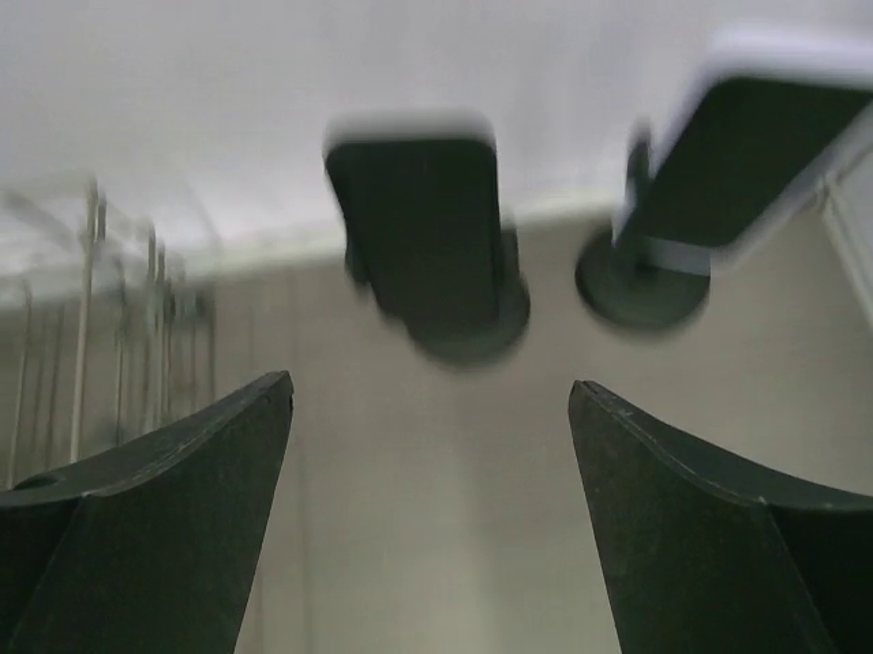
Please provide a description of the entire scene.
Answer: Two dark, slab-like objects resembling phones stand on round dark bases upon a pale surface, in front of a whitish backdrop. A wire rack is visible on the left, and part of a light-coloured frame appears at the right edge. Two dark gripper fingers extend into view from the lower corners.
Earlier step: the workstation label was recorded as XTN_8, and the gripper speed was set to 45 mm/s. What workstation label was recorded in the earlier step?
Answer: XTN_8
Which way should I jog the tool to line it up with the dark phone seen at (x=412, y=220), left or right?
Answer: left
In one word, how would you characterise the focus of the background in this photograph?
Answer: Blurry
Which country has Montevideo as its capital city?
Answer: Uruguay
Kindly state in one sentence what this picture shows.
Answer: The picture shows the two dark fingers of a gripper facing a pair of dark, phone-like slabs on round stands, with a wire rack to the left.
